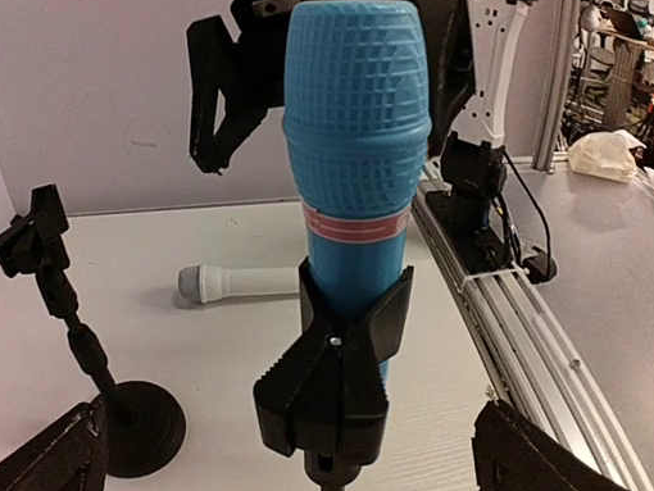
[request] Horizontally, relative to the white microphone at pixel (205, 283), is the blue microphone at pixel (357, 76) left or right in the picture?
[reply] right
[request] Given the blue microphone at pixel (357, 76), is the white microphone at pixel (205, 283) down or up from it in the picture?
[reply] down
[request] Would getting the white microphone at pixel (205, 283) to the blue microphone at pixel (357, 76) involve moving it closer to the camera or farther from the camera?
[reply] closer
